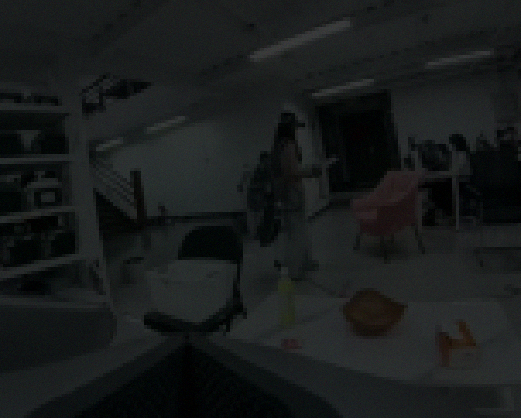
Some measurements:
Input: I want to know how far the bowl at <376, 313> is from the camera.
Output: That's 1.05 metres.
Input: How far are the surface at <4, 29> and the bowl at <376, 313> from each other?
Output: Just about 3.56 metres.
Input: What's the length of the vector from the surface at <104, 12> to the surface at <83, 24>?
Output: approx 0.28 metres
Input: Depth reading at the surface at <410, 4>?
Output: Somewhere near 2.96 metres.
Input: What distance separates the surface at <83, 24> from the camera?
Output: Looks like 2.19 metres.
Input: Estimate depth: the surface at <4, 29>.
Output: The depth is 1.71 metres.
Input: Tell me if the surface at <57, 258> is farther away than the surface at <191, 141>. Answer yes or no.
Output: No.
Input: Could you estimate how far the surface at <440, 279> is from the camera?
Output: Roughly 2.27 metres from the viewpoint.
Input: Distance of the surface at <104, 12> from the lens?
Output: 2.14 metres or so.
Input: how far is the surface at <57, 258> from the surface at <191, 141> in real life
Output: I get 4.16 metres.
